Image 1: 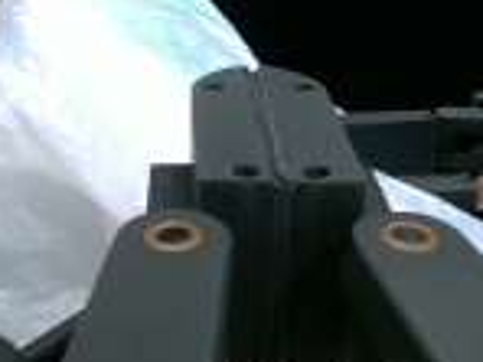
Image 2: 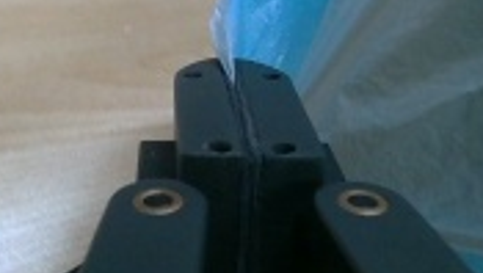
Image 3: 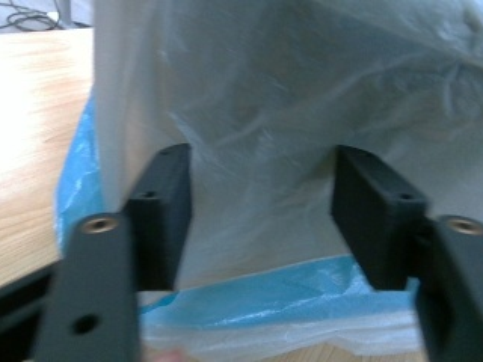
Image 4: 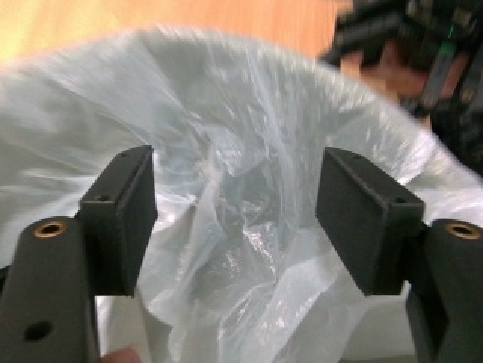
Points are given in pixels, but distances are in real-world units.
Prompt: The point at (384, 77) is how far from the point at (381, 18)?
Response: 49 mm

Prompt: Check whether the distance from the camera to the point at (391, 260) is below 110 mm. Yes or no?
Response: yes

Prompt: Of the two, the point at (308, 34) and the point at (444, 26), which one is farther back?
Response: the point at (308, 34)

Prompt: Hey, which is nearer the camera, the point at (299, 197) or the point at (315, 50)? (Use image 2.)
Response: the point at (299, 197)

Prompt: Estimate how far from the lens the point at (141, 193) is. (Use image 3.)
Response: 79 mm

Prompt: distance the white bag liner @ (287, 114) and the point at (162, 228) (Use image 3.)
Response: 50 mm

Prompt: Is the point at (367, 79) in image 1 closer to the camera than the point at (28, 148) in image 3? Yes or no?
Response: no

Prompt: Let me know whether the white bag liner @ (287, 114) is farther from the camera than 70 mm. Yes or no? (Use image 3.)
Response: yes

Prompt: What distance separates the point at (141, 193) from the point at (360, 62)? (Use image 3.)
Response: 70 mm

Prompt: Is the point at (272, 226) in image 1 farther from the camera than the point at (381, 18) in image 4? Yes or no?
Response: no

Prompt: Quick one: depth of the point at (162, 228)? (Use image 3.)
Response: 79 mm

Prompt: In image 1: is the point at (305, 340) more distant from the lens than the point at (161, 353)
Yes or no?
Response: yes

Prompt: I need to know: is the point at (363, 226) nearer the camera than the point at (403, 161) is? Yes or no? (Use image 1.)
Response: yes

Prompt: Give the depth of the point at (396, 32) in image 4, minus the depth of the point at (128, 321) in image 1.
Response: 182 mm

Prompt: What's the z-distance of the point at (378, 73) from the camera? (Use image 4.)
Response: 279 mm

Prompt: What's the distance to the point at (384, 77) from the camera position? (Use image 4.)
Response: 281 mm

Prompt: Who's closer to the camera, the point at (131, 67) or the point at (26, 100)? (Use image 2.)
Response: the point at (26, 100)

